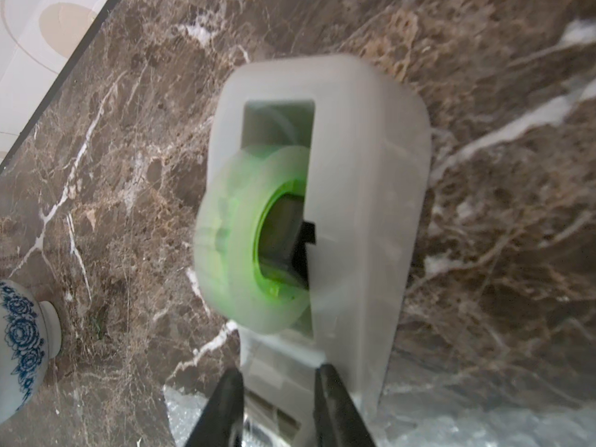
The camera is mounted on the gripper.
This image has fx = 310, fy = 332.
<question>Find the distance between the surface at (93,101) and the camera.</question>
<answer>21.1cm</answer>
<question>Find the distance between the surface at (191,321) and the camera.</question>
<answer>17.8cm</answer>
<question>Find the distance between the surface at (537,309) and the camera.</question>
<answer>9.8cm</answer>
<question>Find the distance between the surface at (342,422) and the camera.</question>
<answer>7.3cm</answer>
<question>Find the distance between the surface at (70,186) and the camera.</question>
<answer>24.0cm</answer>
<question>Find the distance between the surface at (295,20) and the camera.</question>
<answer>12.7cm</answer>
